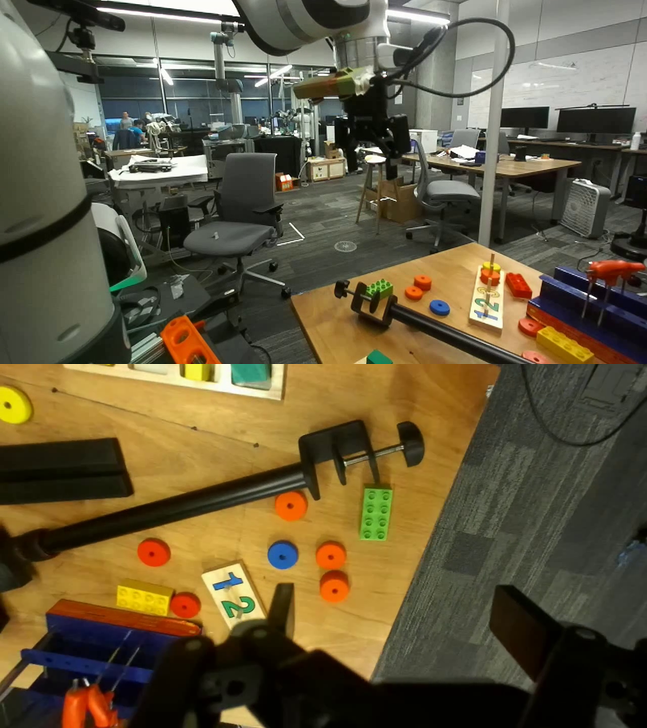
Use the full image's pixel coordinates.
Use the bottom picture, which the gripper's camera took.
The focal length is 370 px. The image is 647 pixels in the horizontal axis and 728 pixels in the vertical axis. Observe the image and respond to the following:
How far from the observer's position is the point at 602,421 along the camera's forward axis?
1.21 m

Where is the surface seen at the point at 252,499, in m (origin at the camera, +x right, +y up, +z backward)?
(-0.077, 0.052, -0.394)

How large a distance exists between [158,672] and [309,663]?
0.129 ft

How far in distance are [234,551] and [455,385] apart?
0.31 m

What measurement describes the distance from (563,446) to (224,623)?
4.165 feet

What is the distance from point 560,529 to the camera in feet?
4.51

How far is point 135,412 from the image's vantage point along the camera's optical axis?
391mm

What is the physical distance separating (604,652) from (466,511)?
1.32 meters

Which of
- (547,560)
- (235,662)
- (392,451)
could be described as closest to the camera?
(235,662)

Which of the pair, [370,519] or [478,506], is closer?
[370,519]

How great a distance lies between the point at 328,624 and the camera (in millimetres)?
517

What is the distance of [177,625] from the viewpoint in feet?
1.65

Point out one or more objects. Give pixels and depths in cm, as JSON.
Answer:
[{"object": "green brick", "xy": [376, 512], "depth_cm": 42.1}, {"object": "blue circle", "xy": [283, 551], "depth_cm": 45.5}, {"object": "board", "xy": [233, 593], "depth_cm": 48.6}, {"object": "black clamp pole", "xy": [177, 508], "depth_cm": 39.7}]

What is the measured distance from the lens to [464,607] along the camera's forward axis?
152.5cm

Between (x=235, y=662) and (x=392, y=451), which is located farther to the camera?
(x=392, y=451)

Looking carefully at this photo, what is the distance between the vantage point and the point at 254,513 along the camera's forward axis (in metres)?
0.44

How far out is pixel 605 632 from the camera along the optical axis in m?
1.59

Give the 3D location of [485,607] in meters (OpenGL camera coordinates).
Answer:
(0.658, -0.243, -1.526)
